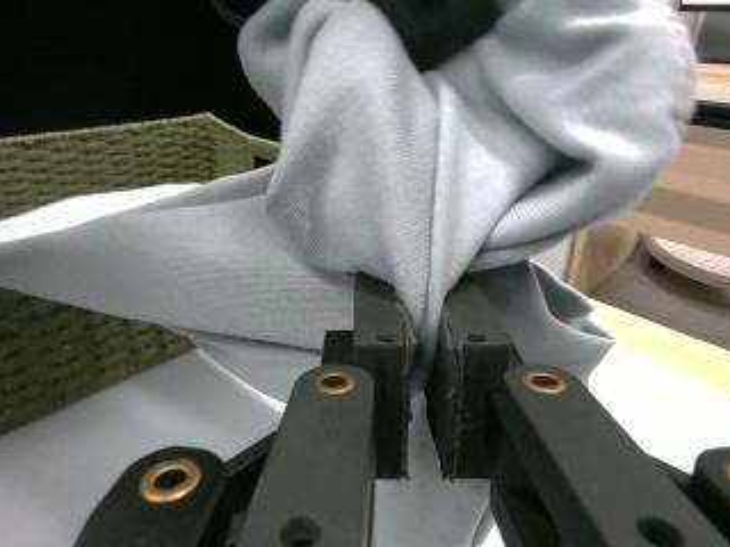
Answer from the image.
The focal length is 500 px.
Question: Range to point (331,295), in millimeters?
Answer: Depth: 117 millimeters.

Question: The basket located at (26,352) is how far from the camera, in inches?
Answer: Close to 11.6 inches.

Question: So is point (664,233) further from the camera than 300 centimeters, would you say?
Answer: no

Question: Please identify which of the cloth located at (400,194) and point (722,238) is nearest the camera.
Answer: Closer: the cloth located at (400,194)

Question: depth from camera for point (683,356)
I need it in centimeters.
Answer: Looks like 41.4 centimeters.

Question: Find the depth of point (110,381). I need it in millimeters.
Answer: Roughly 339 millimeters from the viewpoint.

